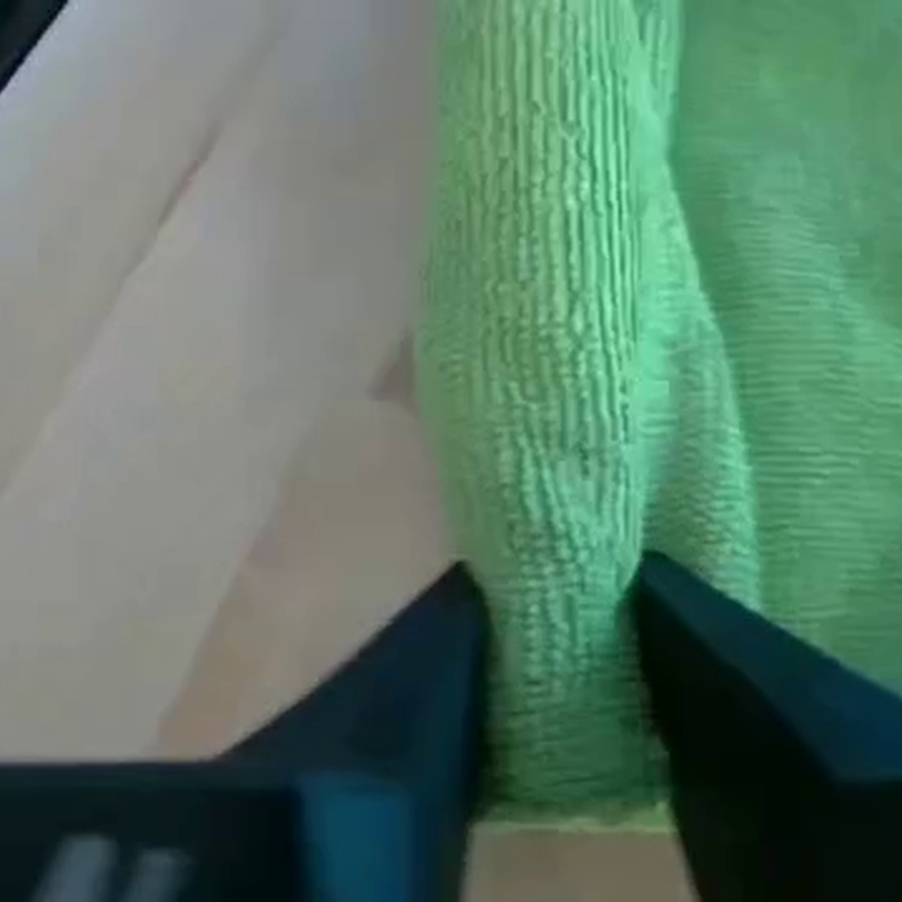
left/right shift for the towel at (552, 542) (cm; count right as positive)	-0.3
